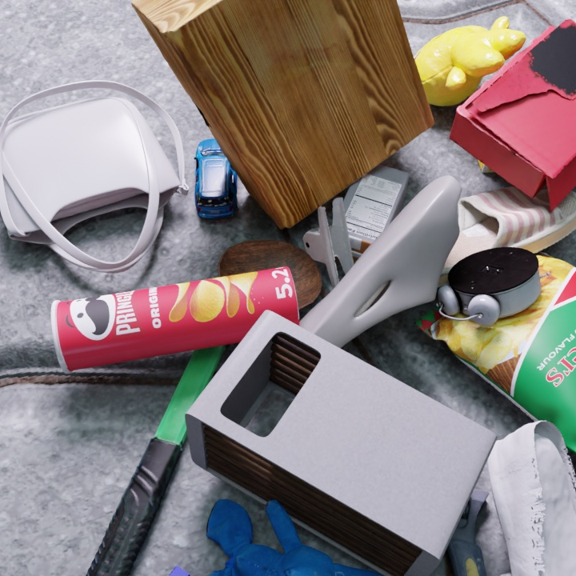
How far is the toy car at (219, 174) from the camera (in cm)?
88.1
